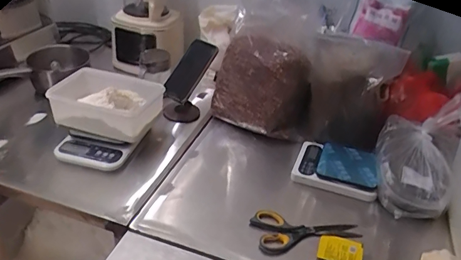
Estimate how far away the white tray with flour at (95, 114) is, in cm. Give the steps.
Edges: (46, 90), (156, 117)
True size ≈ 25.5 cm
Size in the image = √((156 − 46)² + (117 − 90)²) = 113 px
Focal length ≈ 420 px
Distance = focal length × true size ÷ size in the image = 420 × 25.5 ÷ 113 = 94.8 cm
